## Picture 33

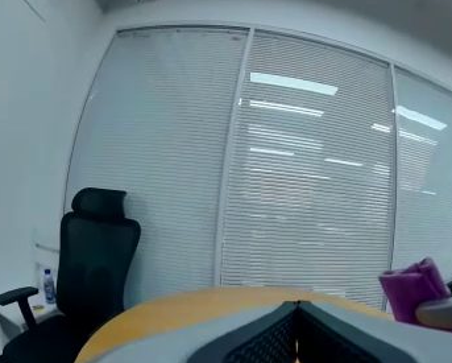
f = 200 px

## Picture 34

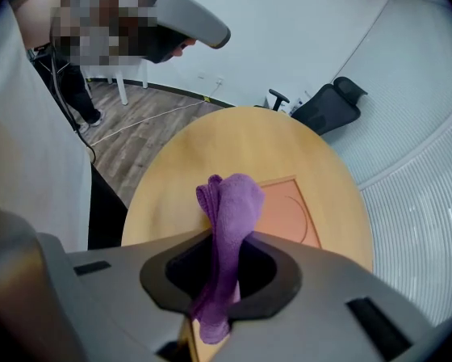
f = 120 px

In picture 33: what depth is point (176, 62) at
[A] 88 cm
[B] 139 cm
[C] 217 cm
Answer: B
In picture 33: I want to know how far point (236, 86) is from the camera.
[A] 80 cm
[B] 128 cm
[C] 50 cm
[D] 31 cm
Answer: B
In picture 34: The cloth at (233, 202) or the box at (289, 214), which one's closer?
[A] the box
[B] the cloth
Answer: B
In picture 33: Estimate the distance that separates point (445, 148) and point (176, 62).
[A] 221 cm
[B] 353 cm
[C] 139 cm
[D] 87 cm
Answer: A
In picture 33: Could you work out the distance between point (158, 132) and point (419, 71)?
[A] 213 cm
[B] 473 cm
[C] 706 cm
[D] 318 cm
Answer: A
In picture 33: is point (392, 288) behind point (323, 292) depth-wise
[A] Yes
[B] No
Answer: B
